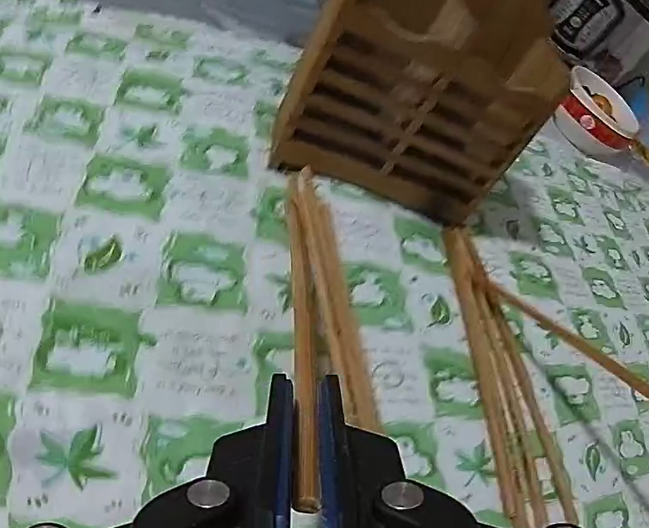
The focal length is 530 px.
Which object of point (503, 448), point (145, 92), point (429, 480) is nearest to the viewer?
point (429, 480)

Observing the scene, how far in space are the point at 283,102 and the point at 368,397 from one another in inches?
7.54

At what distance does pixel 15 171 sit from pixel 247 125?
153 millimetres

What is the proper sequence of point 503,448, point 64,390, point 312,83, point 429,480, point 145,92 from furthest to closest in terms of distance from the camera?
point 145,92 → point 312,83 → point 503,448 → point 429,480 → point 64,390

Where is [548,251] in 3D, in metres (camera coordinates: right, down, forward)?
(0.179, -0.009, 0.398)

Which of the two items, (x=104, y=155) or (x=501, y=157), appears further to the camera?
(x=501, y=157)

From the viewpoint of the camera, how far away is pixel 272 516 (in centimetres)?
7.0

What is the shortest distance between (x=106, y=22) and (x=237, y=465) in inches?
14.81

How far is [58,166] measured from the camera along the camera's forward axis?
24.4 cm

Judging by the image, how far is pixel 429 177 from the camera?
1.081ft

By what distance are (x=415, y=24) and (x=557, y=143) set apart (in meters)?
0.309

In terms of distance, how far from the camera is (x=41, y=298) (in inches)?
7.80

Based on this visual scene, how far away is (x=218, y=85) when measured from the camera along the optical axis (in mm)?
348

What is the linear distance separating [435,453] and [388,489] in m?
0.179

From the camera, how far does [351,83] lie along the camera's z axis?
0.278 metres

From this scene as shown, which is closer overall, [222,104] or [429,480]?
[429,480]

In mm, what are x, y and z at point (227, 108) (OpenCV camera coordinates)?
(-64, -103, 336)

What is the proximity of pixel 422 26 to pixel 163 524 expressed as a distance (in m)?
0.311

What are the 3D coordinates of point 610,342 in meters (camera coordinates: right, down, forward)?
(0.216, 0.059, 0.356)

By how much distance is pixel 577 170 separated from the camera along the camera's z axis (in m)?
0.526

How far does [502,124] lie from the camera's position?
0.295 m

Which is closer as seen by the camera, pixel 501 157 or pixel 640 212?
pixel 501 157

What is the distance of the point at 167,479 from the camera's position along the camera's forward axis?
0.587 ft
